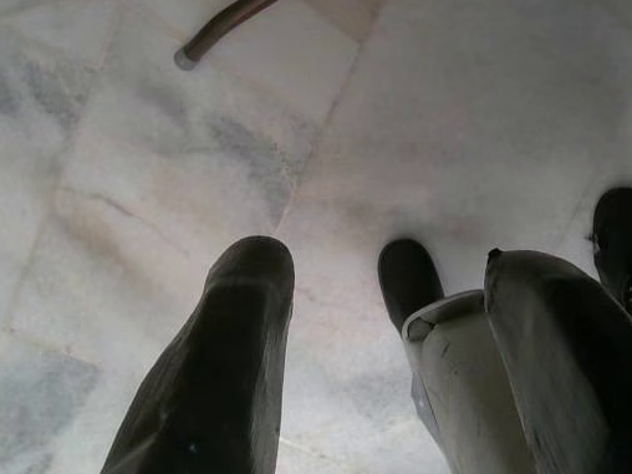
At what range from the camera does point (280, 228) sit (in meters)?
0.645

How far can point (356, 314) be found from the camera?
64.6cm

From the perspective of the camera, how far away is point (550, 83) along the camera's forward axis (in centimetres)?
60.3

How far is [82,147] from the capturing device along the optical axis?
2.165ft

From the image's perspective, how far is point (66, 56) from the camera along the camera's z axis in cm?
65.1

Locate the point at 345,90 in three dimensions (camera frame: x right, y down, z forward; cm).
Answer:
(3.7, -18.4, 62.3)

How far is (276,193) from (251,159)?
0.173 feet

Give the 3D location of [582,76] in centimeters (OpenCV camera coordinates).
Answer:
(33.2, -20.0, 60.0)

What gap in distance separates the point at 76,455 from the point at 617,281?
0.718m

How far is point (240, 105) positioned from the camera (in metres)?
0.635

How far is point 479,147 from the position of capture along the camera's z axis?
2.021 feet

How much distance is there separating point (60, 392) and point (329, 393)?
35.4 centimetres

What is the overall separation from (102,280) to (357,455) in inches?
15.76

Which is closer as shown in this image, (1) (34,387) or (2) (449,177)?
(2) (449,177)

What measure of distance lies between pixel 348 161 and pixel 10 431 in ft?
1.876

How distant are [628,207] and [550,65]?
19.9cm

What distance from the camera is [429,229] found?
0.630m

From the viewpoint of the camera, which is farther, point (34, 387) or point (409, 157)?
point (34, 387)

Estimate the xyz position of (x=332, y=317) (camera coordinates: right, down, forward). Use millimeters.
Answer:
(22, 102, 649)

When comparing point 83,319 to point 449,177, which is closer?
point 449,177

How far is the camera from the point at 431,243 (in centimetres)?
63.1
